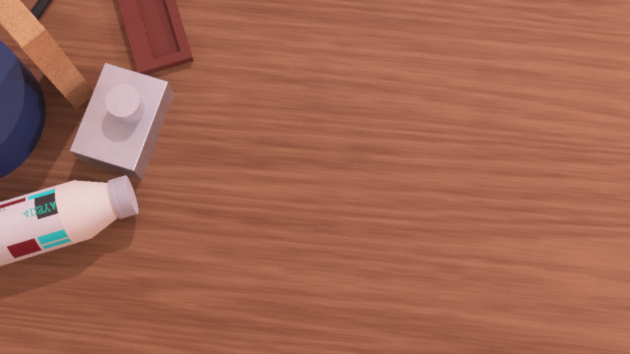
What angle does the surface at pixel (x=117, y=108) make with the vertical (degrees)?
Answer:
About 89 degrees
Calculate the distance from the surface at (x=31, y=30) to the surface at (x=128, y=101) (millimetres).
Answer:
About 93 millimetres
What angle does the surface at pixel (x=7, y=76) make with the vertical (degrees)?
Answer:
About 90 degrees
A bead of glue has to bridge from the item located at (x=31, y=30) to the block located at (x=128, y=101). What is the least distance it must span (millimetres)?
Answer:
About 8 millimetres
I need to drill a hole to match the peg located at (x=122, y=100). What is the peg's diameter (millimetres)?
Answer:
About 26 millimetres
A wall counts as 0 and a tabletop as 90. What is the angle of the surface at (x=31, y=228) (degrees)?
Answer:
About 67 degrees
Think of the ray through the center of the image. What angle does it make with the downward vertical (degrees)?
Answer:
About 14 degrees
